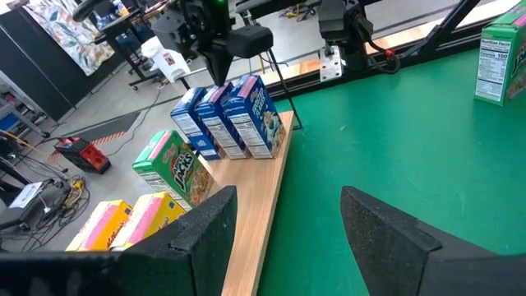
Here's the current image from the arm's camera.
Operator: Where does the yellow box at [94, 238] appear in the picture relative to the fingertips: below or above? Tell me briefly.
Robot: The yellow box at [94, 238] appears below the fingertips in the picture.
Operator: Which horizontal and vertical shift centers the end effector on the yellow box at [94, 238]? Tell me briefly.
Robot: Approximately 195 millimetres to the left and 131 millimetres down.
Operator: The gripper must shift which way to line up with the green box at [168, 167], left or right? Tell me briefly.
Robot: The answer is left.
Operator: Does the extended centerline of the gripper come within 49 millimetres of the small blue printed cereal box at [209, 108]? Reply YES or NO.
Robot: NO
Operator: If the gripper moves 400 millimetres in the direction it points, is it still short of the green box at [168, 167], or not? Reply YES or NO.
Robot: NO
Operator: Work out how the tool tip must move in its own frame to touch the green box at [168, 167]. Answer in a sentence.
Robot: The gripper should go 151 millimetres to the left, 99 millimetres down and 257 millimetres forward.
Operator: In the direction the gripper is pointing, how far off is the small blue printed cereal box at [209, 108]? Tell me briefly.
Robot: Approx. 318 millimetres.
